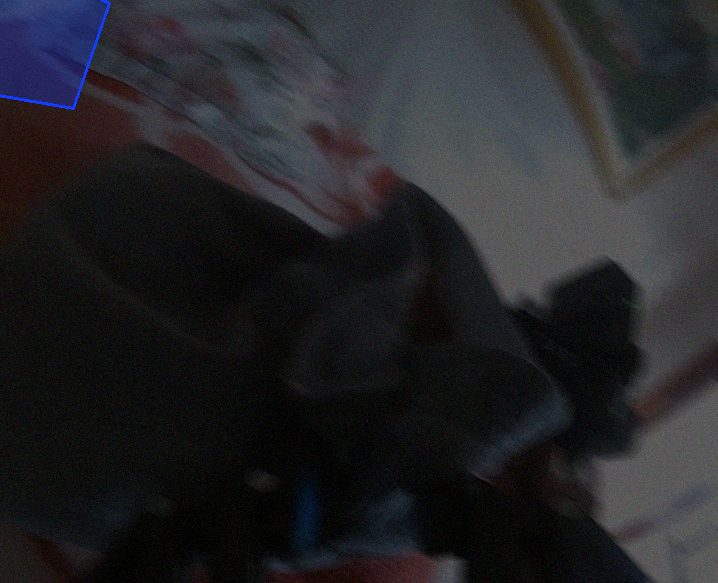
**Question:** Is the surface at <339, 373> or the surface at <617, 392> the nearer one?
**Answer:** The surface at <339, 373>

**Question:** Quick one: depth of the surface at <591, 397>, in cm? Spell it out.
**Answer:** Fourteen centimetres

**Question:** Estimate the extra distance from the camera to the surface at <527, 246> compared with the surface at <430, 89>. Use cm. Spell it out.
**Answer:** Thirty-four centimetres

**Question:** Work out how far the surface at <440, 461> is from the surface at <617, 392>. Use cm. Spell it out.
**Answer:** Thirteen centimetres

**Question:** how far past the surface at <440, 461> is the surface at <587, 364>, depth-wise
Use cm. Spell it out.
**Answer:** Six centimetres

